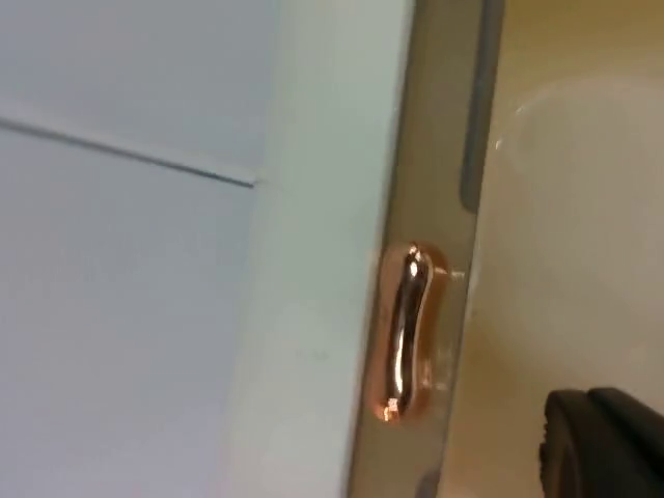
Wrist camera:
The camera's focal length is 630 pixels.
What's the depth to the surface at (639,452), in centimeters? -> 9.5 centimeters from the camera.
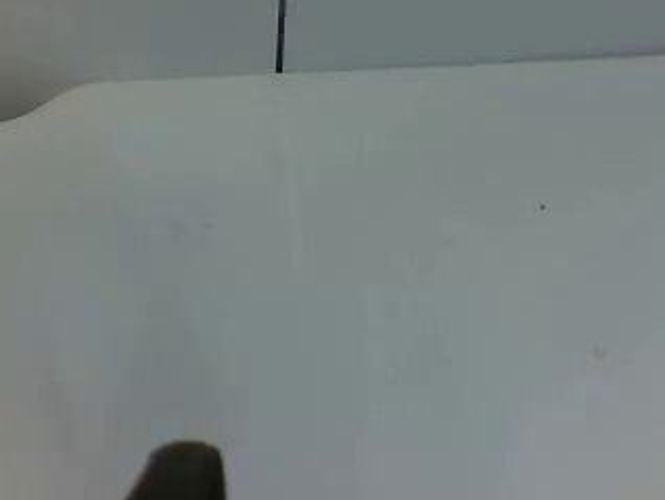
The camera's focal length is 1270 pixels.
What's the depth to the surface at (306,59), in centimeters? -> 70.7 centimeters from the camera.
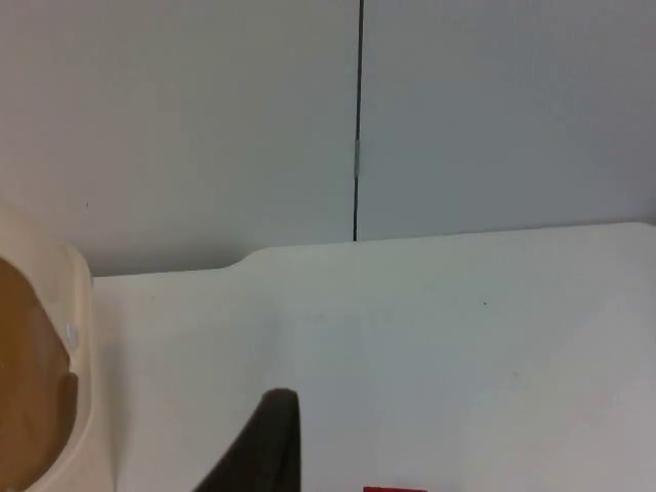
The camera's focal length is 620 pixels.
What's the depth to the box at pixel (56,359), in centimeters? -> 43.3 centimeters from the camera.
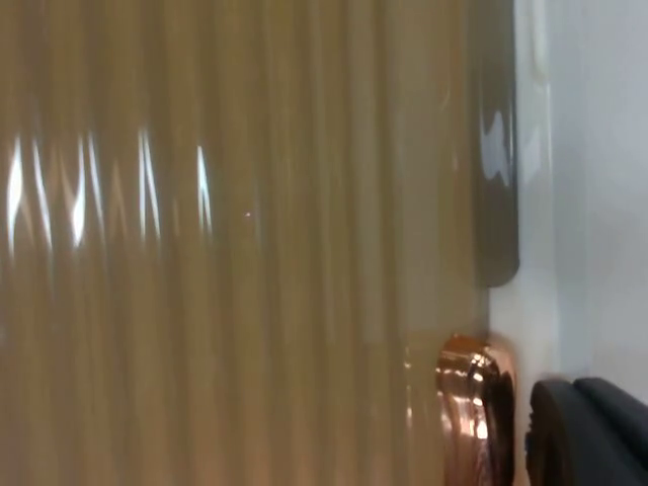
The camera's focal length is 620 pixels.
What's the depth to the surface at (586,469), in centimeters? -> 8.5 centimeters from the camera.
